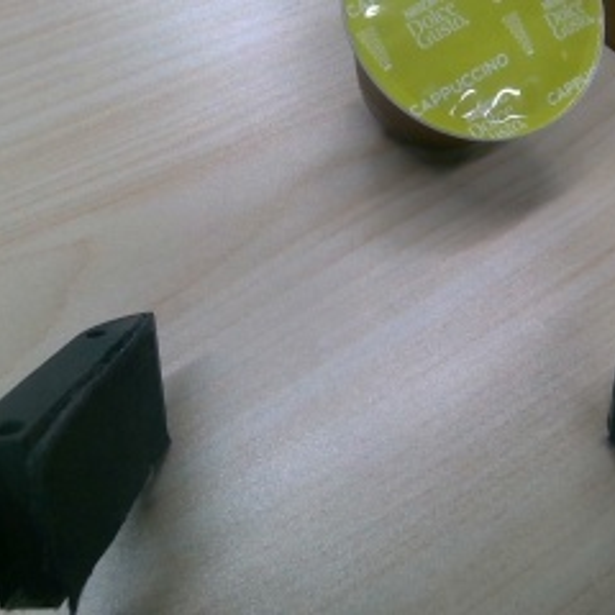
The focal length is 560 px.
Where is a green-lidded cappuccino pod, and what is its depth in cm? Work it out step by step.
Pixel: (477, 67)
Opposite edges: (360, 73), (593, 73)
Span in the image = 593 - 360 = 233 px
Physical span: about 4.7 cm
Distance from the camera = focal length * physical span / span in the image = 560 * 4.7 / 233 = 11.3 cm
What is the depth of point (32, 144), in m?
0.138
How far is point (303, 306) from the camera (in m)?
0.119
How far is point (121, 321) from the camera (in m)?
0.087
